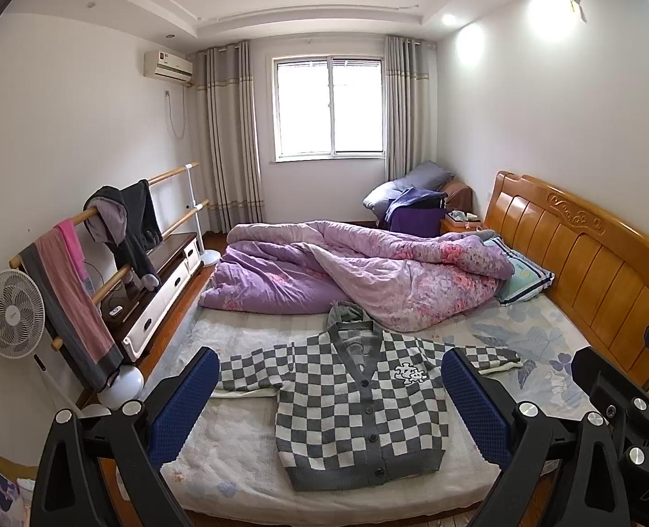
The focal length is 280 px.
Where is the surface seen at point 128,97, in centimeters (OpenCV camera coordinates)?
(-176.8, -149.2, 171.5)

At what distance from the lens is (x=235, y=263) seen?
161.1cm

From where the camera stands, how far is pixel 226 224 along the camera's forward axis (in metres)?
3.537

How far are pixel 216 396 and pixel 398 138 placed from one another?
3290 mm

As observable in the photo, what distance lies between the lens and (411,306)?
1246 mm

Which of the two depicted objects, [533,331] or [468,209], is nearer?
[533,331]

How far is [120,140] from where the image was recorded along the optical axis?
1754 mm

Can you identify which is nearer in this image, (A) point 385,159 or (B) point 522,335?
(B) point 522,335

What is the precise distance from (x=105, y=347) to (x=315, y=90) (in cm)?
336.4

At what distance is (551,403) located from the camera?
2.269ft

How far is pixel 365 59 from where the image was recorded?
2.765m

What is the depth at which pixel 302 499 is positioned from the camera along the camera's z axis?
0.565 metres

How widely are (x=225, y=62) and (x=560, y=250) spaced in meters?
3.813

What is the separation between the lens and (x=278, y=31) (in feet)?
7.716

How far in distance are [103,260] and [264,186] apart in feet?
7.374

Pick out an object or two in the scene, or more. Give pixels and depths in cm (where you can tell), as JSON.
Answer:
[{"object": "fan", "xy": [12, 312]}, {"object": "wooden headboard", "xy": [580, 260]}, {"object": "purple quilt", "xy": [353, 269], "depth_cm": 140.8}]

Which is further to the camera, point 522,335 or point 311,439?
point 522,335

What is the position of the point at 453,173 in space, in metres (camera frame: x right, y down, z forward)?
(1.468, -1.041, 2.849)
